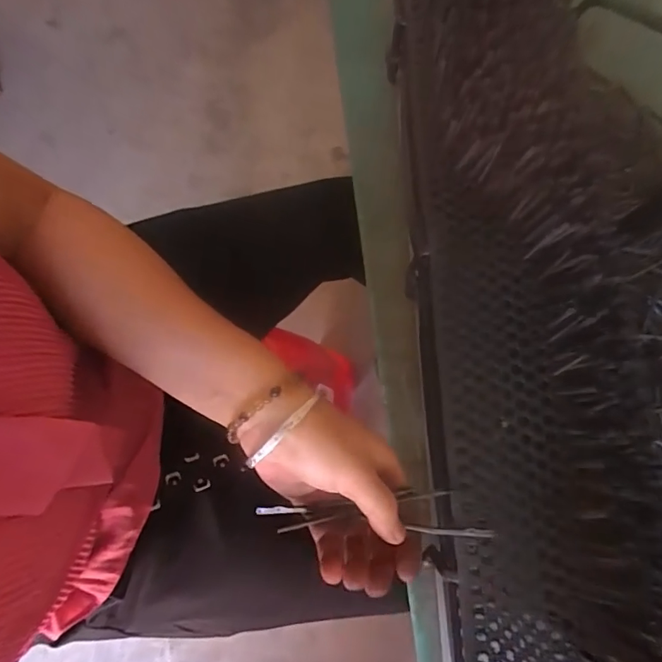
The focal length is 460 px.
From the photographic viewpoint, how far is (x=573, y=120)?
31.4 centimetres

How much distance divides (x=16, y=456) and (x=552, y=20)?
456 mm

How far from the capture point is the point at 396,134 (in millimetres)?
426

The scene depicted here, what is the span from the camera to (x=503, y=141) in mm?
318

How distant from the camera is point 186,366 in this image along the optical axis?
11.07 inches

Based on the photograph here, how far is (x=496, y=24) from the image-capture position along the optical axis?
0.334 meters

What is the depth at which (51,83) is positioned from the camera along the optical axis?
1341 millimetres

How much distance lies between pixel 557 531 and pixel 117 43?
158.0 cm

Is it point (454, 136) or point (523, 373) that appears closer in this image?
point (523, 373)

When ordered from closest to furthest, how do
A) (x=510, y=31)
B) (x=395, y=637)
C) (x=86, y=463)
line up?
1. (x=86, y=463)
2. (x=510, y=31)
3. (x=395, y=637)

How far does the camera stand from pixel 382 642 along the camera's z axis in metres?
0.856

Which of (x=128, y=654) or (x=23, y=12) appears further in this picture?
(x=23, y=12)

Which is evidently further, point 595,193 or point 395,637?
point 395,637

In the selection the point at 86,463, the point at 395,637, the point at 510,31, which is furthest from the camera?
the point at 395,637

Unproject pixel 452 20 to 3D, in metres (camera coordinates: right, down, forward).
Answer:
(0.096, -0.242, 0.346)

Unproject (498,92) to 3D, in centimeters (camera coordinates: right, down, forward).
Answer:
(12.3, -17.3, 31.9)

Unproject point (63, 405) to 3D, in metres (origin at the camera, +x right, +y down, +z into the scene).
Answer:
(-0.149, 0.042, 0.273)

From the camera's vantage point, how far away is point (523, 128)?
0.314 meters

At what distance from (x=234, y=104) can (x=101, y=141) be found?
38.2cm

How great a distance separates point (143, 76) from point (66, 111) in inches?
9.05

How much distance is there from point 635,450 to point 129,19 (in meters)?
1.602

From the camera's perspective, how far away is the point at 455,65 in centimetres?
33.6

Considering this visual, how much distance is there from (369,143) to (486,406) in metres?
0.290
